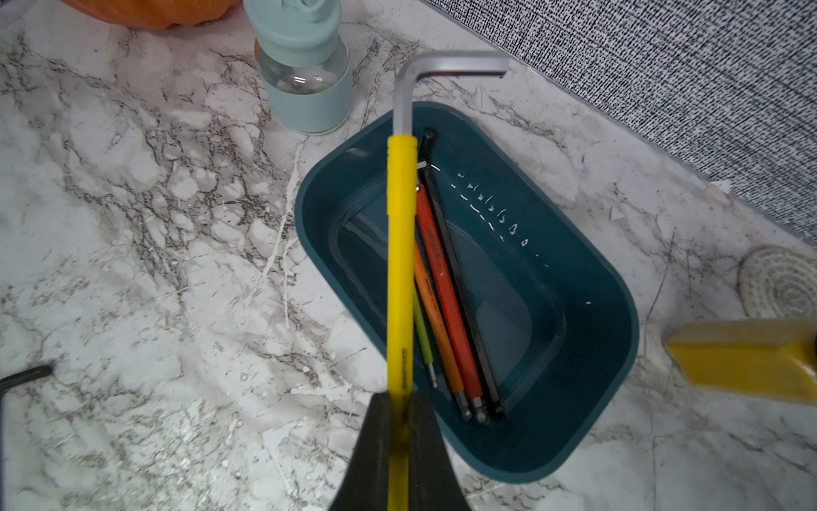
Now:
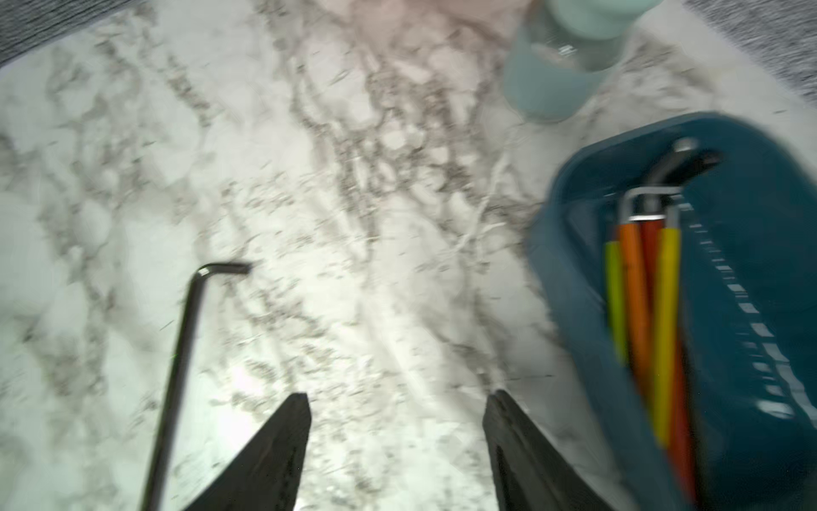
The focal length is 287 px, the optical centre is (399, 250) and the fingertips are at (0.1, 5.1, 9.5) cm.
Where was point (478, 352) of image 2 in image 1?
[300, 354]
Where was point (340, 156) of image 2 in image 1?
[131, 221]
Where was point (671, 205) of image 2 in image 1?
[426, 175]
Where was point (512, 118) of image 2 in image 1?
[295, 138]
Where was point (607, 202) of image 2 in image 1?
[381, 188]
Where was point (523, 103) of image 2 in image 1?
[293, 125]
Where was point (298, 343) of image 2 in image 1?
[123, 418]
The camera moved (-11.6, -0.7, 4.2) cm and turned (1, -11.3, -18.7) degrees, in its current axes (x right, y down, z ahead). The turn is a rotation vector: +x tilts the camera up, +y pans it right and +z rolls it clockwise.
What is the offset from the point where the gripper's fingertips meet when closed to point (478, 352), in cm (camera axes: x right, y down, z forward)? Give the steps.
In image 1: (300, 354)
Lens distortion: small
Without the rotation = (300, 354) rotated by (-1, 11.3, 18.7) degrees = (332, 327)
Shift in x = 332 - 478 = -146 px
Pixels from centre = 332 - 399 = -67 px
Depth = (focal length * move right - pixels from centre * move ahead) / shift = (287 * (-11.6) - (-67) * 4.2) / (-146) = (-3329.2 - (-281.4)) / (-146) = -3047.8 / (-146) = 20.9 cm
Right of the camera: about 5.7 cm
Down from the camera: about 6.9 cm
From the fingertips = (right, down, depth) - fingertips = (5.7, 6.9, 20.9) - (0.1, 5.1, 9.5) = (5.6, 1.8, 11.4) cm
If I closed now, would that point be between the fingertips? no
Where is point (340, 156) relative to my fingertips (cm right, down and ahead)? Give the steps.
In image 1: (131, 221)
Lens distortion: small
Without the rotation = (131, 221) rotated by (-1, 11.3, 18.7) degrees = (240, 165)
Shift in x = 240 - 340 = -100 px
Pixels from centre = 240 - 399 = -159 px
Depth = (focal length * move right - pixels from centre * move ahead) / shift = (287 * (-11.6) - (-159) * 4.2) / (-100) = (-3329.2 - (-667.8)) / (-100) = -2661.4 / (-100) = 26.6 cm
Right of the camera: about -5.5 cm
Down from the camera: about -8.2 cm
From the fingertips = (right, down, depth) - fingertips = (-5.5, -8.2, 26.6) - (0.1, 5.1, 9.5) = (-5.6, -13.3, 17.1) cm
If I closed now, would that point be between the fingertips? no
